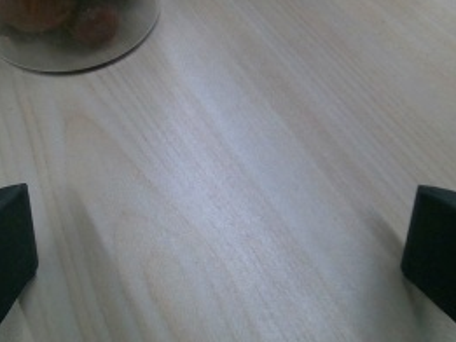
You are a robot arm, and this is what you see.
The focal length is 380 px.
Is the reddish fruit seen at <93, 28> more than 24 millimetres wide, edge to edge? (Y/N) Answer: N
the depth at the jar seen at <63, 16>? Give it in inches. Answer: 4.3
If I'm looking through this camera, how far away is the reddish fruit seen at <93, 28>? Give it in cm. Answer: 11.5
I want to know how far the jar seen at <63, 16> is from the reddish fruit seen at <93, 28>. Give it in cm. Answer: 1.0
